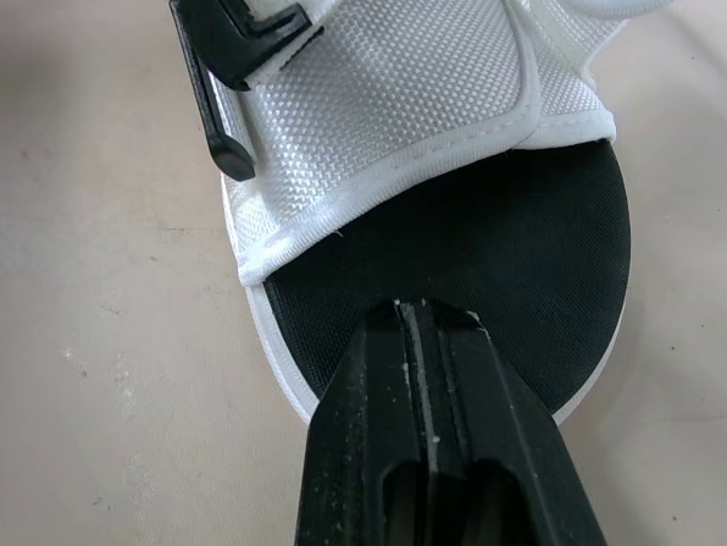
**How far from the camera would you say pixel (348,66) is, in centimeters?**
9.5 cm

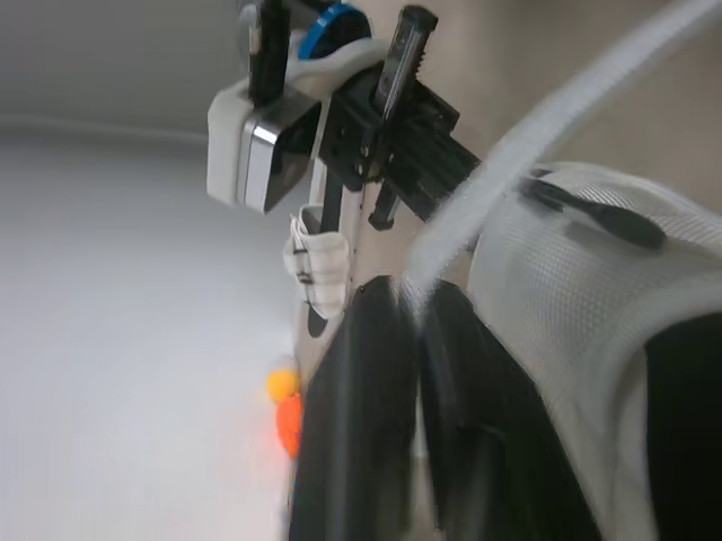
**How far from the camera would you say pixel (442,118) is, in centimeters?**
21.9 cm

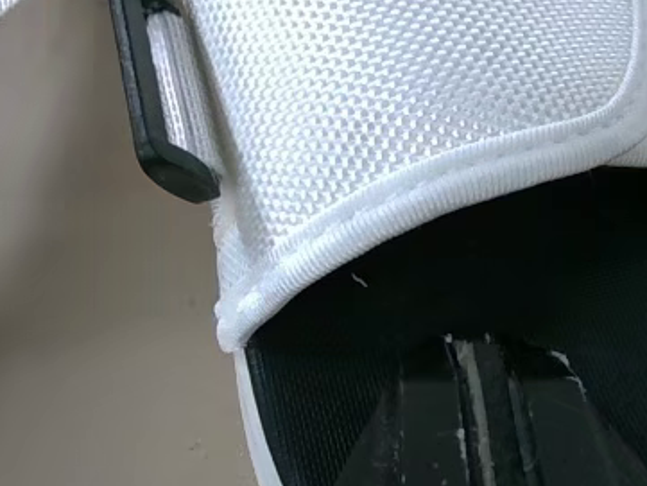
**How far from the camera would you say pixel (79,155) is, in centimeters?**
17.2 cm

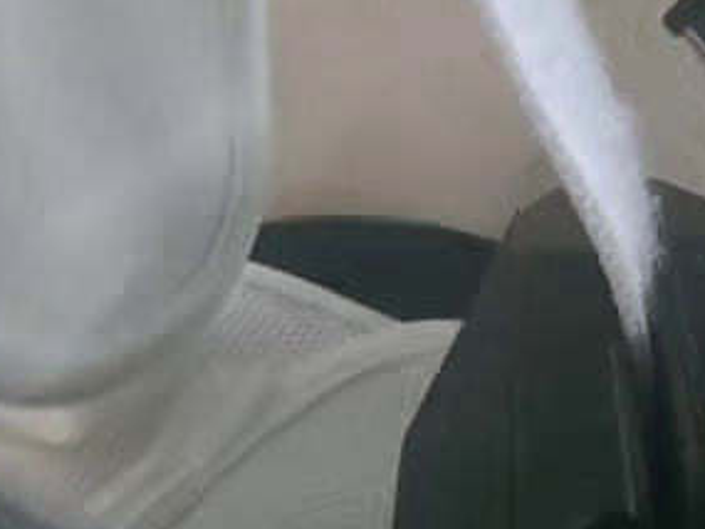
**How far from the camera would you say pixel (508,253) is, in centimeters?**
7.4 cm

